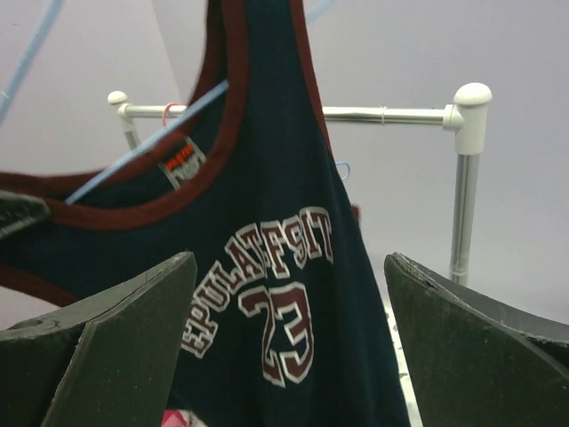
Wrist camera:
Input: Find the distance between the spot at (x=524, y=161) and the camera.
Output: 56.4 centimetres
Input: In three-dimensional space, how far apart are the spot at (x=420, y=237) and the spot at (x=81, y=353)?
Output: 74.3 centimetres
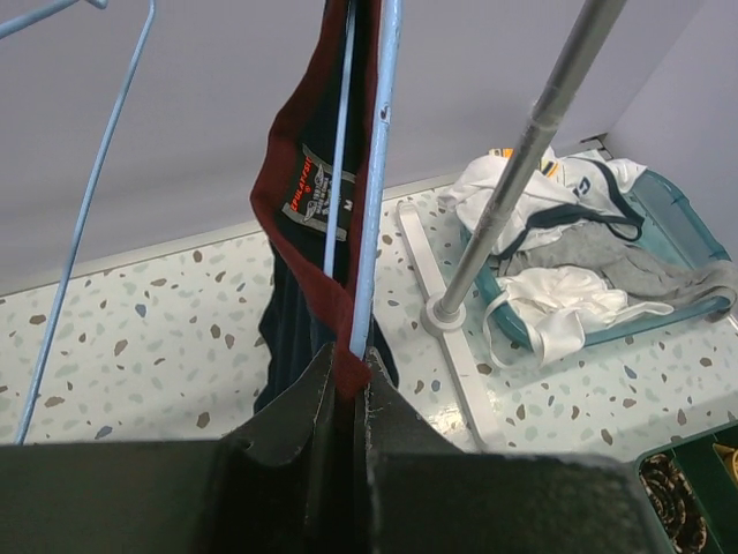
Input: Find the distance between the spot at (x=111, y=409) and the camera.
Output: 52.4 centimetres
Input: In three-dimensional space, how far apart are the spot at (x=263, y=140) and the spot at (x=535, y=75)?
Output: 40.9 centimetres
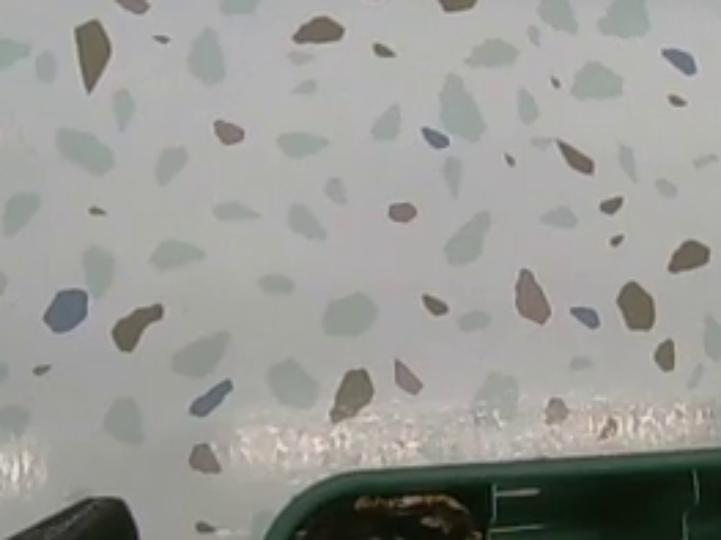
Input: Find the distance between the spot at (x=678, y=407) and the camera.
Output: 38.0 centimetres
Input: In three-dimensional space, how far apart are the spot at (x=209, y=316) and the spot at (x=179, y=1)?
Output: 11.6 centimetres
